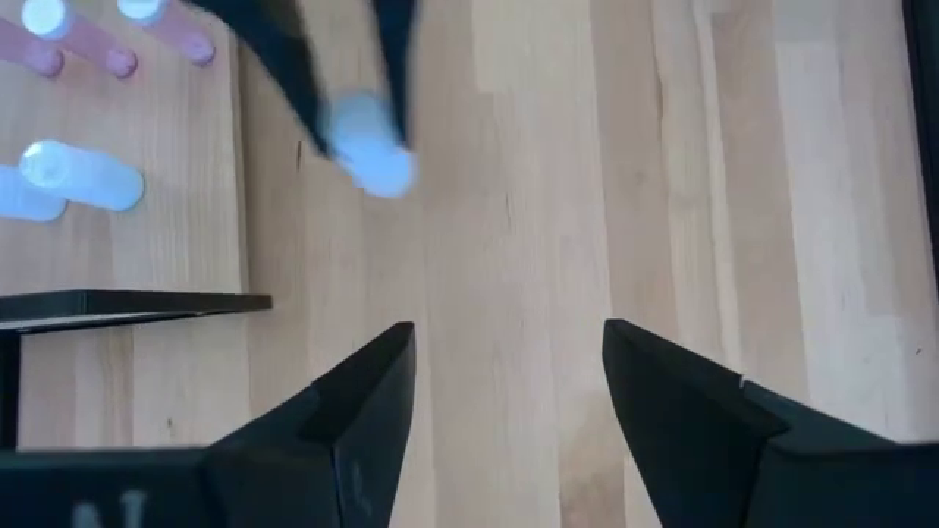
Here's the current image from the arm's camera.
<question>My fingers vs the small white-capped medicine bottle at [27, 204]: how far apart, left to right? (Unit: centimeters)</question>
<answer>Estimate: 30.5 centimeters left.</answer>
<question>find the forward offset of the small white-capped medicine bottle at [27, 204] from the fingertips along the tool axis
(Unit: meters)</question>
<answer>0.210 meters in the pointing direction.</answer>
